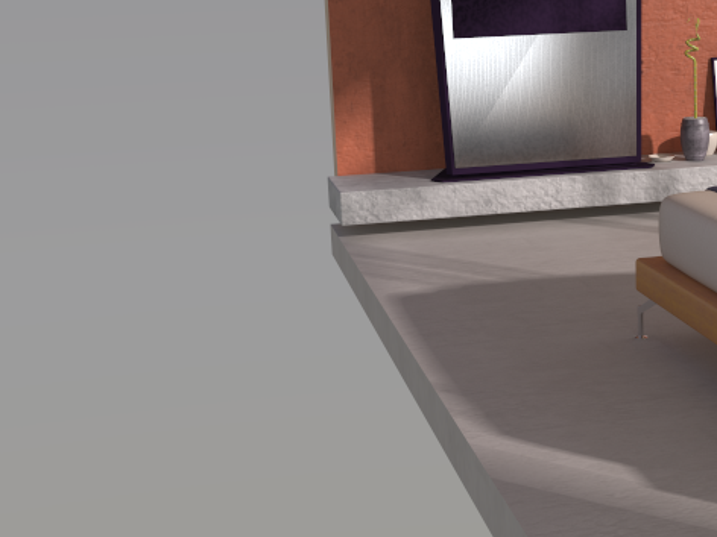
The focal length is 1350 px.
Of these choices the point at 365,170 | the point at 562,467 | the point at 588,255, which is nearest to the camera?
the point at 562,467

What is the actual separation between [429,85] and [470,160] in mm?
620

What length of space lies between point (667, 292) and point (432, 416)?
93 centimetres

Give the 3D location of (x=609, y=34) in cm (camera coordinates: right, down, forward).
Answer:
(136, -127, 716)

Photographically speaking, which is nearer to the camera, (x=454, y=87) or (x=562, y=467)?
(x=562, y=467)

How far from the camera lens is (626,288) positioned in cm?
579

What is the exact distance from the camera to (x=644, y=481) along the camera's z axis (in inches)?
144

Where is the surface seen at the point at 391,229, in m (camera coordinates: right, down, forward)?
(0.18, -0.21, 7.38)

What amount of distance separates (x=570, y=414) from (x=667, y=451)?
1.43 ft

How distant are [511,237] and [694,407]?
9.34ft

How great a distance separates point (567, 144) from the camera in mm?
7225

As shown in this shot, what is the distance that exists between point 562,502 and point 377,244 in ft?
11.6

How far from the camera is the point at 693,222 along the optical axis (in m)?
4.49

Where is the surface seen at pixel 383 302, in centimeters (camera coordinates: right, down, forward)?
(11, 15, 580)

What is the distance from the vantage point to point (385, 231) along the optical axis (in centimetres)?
734

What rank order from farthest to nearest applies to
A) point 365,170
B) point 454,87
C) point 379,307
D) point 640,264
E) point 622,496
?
point 365,170 → point 454,87 → point 379,307 → point 640,264 → point 622,496

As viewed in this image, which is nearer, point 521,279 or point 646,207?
point 521,279

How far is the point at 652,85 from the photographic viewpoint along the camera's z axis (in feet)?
25.3

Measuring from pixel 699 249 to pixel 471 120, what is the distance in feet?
9.38

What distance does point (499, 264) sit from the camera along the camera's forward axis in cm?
639

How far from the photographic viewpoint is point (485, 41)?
23.2 ft

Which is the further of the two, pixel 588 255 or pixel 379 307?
pixel 588 255

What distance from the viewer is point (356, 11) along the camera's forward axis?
24.3 feet
